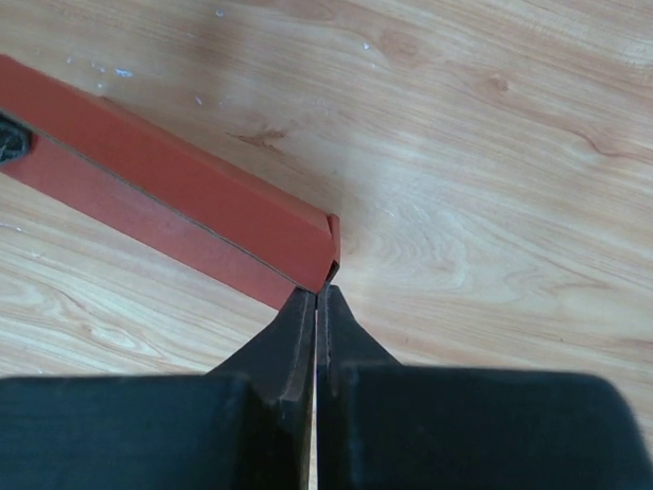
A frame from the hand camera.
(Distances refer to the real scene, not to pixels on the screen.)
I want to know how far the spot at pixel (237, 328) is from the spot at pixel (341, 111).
124 mm
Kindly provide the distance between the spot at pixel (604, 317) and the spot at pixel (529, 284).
44 mm
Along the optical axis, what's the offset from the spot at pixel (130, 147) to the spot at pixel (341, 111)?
81 mm
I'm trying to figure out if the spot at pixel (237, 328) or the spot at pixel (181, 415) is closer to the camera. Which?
The spot at pixel (181, 415)
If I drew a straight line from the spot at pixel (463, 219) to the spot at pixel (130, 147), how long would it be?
158 mm
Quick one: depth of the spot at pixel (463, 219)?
227 mm
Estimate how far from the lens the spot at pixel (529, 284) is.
235 mm
